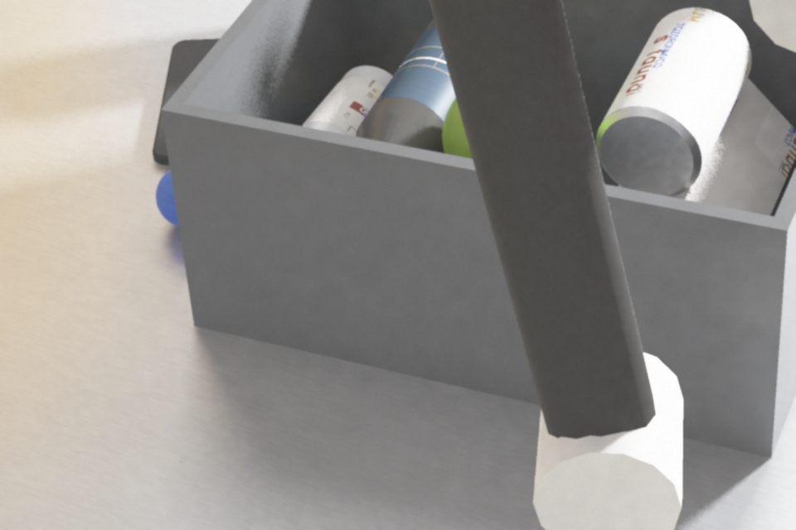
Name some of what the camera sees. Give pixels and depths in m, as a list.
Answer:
- can (674, 103): 1.276 m

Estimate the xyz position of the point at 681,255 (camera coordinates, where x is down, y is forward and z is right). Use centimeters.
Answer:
(-0.5, 120.3, 15.8)

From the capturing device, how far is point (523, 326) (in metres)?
1.014

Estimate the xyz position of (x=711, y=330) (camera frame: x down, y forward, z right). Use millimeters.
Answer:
(37, 1228, 178)

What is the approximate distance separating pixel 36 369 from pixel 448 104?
31.0cm

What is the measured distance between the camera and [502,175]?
37.28 inches

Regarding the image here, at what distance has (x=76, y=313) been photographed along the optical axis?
1412 millimetres

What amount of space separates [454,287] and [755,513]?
0.720ft

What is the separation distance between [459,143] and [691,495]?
249mm

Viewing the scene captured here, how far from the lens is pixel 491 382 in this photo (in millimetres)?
1322

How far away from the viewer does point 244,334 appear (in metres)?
1.382

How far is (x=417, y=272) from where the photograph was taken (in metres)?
1.289

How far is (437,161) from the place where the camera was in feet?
4.040

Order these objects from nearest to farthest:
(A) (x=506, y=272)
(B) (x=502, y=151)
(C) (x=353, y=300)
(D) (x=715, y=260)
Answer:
(B) (x=502, y=151) < (A) (x=506, y=272) < (D) (x=715, y=260) < (C) (x=353, y=300)

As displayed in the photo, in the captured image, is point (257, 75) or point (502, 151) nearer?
point (502, 151)

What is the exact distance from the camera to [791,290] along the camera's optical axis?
121.6 centimetres

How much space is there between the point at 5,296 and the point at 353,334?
0.816 ft

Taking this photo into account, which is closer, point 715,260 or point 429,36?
point 715,260
